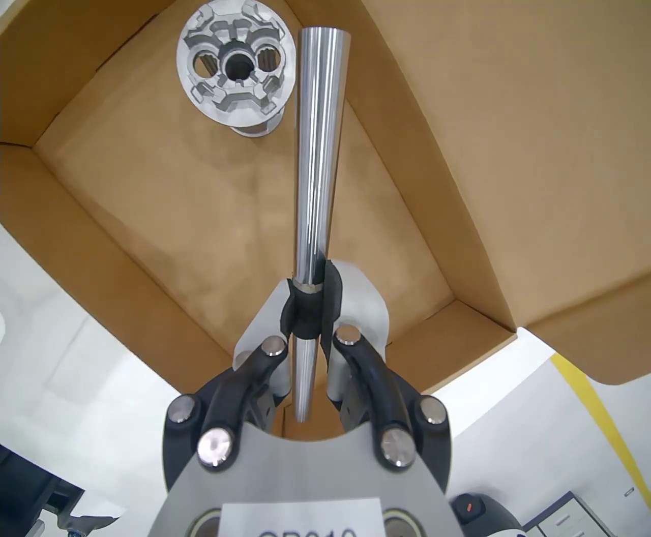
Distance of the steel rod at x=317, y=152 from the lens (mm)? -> 89 millimeters
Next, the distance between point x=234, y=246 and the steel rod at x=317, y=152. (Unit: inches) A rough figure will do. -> 5 inches
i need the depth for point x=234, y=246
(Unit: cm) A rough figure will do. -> 20 centimeters
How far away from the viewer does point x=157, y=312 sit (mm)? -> 182 millimeters
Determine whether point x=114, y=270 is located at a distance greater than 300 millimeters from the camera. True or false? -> False
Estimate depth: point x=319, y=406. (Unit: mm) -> 223 millimeters
